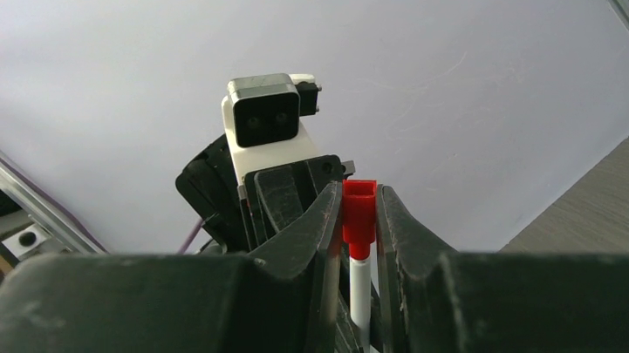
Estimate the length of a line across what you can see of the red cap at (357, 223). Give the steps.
Actual span ≈ 3.1 cm
Edges: (357, 259), (359, 180)
Span in pixels = √((359 - 357)² + (259 - 180)²) = 79 px
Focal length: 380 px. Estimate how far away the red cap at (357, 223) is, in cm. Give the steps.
Distance = focal length · actual span / span in pixels = 380 · 3.1 / 79 = 14.9 cm
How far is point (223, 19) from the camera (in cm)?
64.5
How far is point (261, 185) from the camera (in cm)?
22.1
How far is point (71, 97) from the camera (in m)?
0.65
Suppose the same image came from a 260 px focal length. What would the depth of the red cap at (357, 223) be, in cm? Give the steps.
Distance = focal length · actual span / span in pixels = 260 · 3.1 / 79 = 10.2 cm
